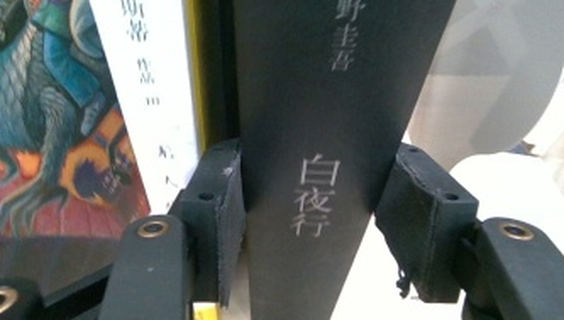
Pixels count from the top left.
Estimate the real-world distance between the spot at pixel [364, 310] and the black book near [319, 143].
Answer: approx. 14.7 cm
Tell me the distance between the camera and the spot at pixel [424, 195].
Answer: approx. 7.9 cm
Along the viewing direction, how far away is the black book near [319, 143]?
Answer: approx. 7.8 cm
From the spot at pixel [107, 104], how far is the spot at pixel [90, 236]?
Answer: approx. 5.9 cm
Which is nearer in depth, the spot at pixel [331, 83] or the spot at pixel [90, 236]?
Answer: the spot at pixel [331, 83]
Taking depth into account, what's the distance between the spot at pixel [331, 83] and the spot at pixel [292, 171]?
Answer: approx. 2.4 cm
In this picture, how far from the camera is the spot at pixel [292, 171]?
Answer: approx. 8.5 cm
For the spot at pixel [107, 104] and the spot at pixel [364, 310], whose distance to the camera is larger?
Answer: the spot at pixel [364, 310]
